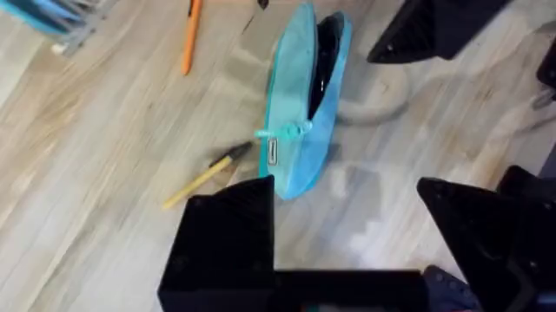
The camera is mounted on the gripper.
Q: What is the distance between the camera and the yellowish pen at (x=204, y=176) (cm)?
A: 42.0
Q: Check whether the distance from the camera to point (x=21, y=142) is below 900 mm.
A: Yes
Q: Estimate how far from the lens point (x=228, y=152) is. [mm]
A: 427
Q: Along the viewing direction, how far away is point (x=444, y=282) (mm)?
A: 411
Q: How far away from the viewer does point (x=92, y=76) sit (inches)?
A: 17.1
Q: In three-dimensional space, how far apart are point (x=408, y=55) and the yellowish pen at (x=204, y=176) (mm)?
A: 287
